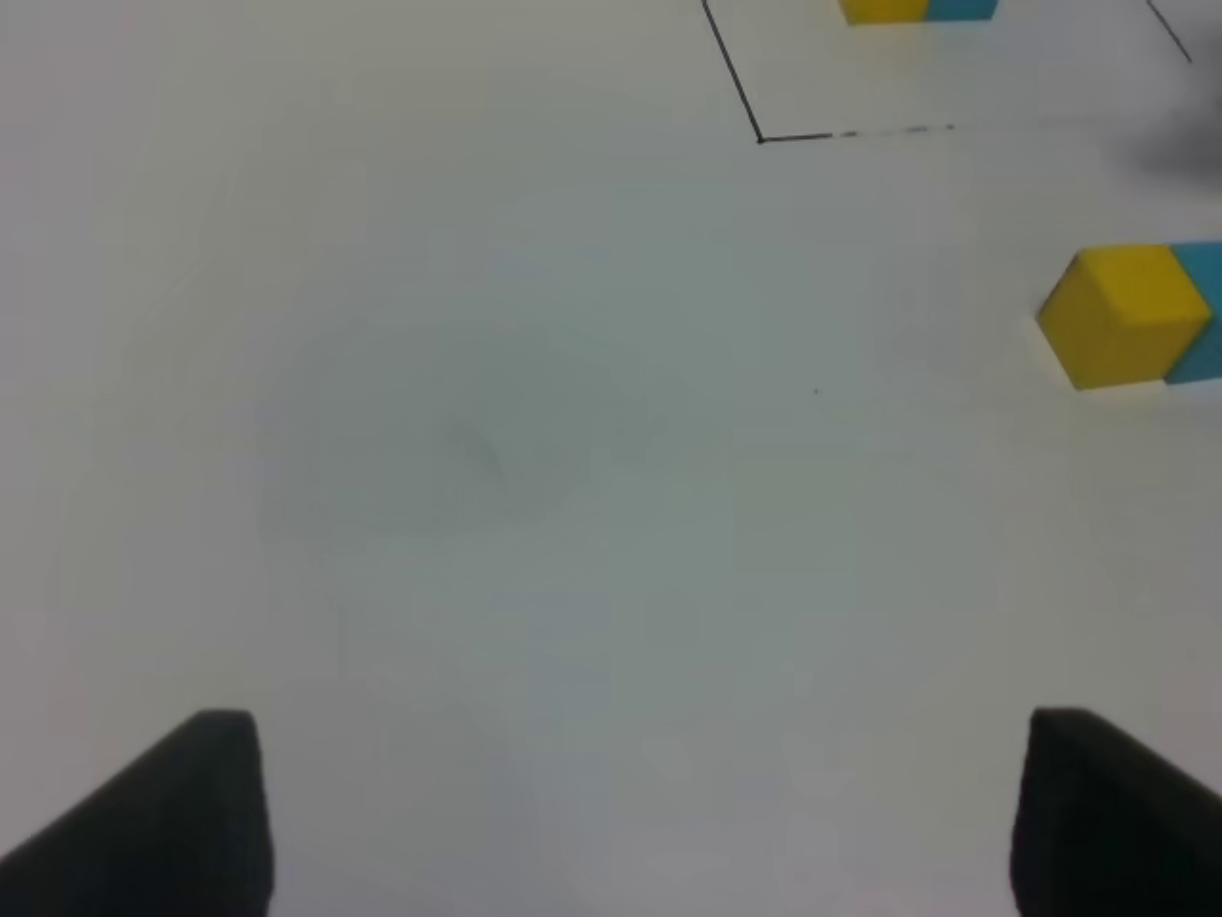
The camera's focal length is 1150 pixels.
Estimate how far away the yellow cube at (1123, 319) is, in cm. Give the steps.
True size ≈ 6.0 cm
Endpoints: (1079, 252), (1160, 375)
Size in pixels = √((1160 - 1079)² + (375 - 252)²) = 147 px
Depth = focal length · true size / size in pixels = 1150 · 6.0 / 147 = 46.9 cm
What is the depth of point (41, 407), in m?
0.412
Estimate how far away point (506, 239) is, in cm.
47.9
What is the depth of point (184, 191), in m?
0.477
